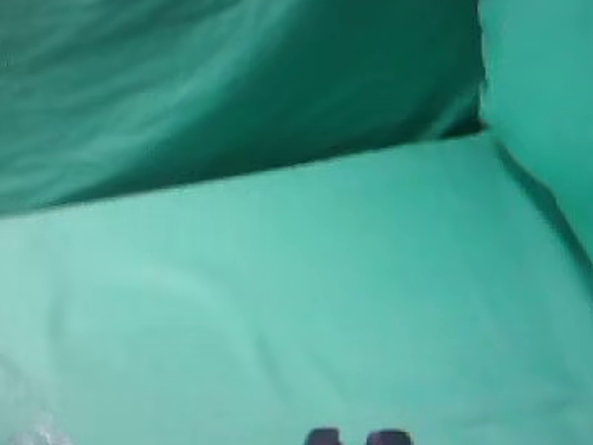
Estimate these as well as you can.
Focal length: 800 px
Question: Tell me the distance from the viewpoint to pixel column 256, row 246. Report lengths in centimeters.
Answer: 65.0 cm

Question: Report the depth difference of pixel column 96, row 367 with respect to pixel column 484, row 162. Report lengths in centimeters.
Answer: -11.6 cm

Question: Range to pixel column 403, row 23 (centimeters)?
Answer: 70.8 cm

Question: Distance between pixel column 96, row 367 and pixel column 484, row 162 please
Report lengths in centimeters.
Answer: 35.8 cm

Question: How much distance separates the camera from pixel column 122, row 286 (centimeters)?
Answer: 64.3 cm

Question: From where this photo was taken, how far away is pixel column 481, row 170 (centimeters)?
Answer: 67.5 cm

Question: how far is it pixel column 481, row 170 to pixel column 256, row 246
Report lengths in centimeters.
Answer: 20.2 cm

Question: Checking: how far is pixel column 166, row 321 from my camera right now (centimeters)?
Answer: 59.4 cm

